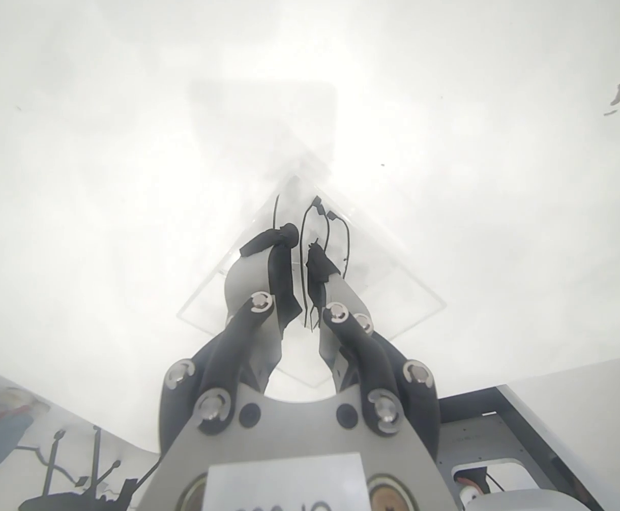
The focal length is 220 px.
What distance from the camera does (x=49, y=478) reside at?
70.79 inches

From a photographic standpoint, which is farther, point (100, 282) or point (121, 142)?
point (100, 282)

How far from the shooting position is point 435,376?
0.208 m

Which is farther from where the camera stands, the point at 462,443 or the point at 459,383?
the point at 462,443

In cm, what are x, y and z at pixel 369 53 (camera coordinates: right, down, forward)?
(2.4, -8.4, 9.5)

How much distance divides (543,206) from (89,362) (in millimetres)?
359

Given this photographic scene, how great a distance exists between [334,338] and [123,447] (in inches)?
108.39

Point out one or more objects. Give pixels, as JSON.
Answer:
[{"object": "clear flat tray", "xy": [395, 288]}]

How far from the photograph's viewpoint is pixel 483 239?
14.0 centimetres

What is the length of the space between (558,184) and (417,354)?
14.4 centimetres

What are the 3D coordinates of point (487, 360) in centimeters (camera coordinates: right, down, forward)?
(14.8, 8.8, 19.7)

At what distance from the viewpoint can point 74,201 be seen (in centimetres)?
12.4

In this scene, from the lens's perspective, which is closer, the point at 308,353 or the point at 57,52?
the point at 57,52

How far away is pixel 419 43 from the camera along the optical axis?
9.4cm

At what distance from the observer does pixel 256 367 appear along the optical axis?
79 mm

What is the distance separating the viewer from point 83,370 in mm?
205

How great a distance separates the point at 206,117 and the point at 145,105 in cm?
2.8

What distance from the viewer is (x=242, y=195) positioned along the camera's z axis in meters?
0.124
